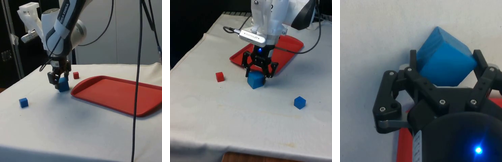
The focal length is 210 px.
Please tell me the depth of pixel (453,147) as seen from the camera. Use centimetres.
~10.3 cm
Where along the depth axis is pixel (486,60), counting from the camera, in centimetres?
~30.0 cm
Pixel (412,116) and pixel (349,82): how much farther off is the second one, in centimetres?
~13.7 cm
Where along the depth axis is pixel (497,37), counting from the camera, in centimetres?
~28.5 cm
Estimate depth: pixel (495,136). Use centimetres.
~10.9 cm
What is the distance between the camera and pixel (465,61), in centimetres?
~20.5 cm
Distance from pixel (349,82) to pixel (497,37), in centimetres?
~20.7 cm
